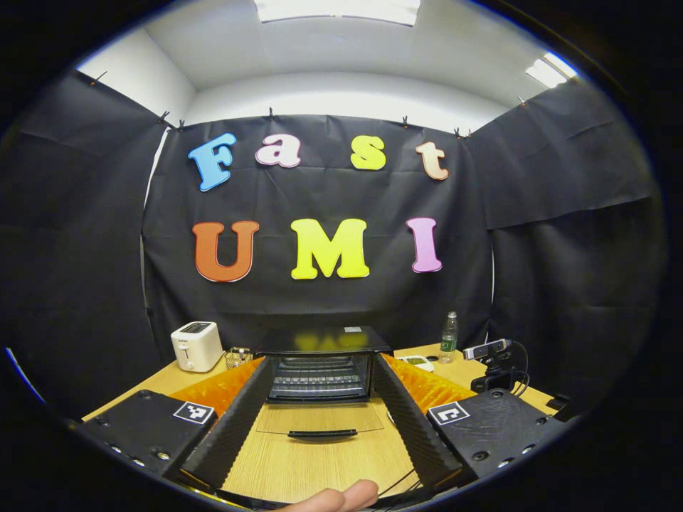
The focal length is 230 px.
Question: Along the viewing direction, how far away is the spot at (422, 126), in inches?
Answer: 43.9 inches

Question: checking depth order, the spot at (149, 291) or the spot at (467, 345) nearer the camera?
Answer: the spot at (149, 291)

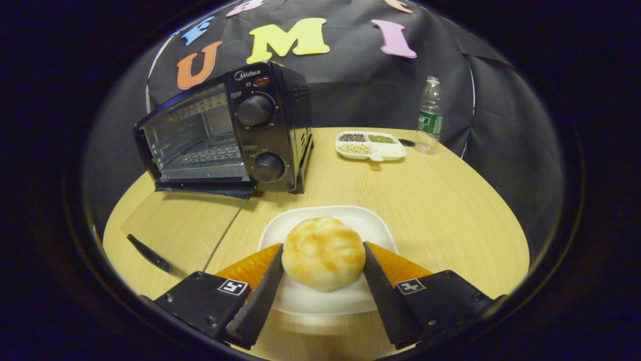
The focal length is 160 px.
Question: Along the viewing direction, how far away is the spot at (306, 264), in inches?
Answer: 3.9 inches

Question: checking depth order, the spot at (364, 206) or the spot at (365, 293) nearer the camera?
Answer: the spot at (365, 293)

